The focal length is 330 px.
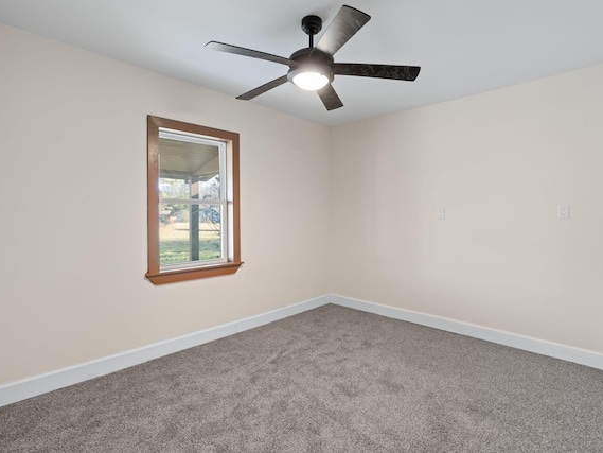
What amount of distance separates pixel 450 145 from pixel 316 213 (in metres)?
1.82

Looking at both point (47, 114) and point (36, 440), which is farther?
point (47, 114)

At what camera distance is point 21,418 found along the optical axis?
6.63 ft

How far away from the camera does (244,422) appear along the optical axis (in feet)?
6.62

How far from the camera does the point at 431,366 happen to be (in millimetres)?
2782

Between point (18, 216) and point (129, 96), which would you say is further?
point (129, 96)

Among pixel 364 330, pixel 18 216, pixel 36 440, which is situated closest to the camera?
pixel 36 440

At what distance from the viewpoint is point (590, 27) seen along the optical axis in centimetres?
223

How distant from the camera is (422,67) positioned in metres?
2.80

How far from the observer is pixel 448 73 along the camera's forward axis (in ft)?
9.60

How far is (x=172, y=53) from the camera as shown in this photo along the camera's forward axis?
2.54 meters

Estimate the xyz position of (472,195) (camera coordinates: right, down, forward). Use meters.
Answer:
(1.75, -0.32, 3.46)

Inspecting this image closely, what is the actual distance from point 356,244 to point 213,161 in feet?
6.95

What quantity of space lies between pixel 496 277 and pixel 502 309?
0.31m

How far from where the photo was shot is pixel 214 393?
233 centimetres

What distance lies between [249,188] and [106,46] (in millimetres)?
1771

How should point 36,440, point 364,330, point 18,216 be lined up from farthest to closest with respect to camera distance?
point 364,330 > point 18,216 > point 36,440

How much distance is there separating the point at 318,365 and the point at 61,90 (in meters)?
2.88

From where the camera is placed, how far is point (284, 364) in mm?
2794

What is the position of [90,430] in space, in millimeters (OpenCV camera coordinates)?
(-1239, 1193, 1923)

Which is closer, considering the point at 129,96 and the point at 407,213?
the point at 129,96

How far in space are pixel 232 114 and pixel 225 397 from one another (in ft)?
8.70

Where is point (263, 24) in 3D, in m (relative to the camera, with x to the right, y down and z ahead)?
(-0.25, -1.31, 2.16)
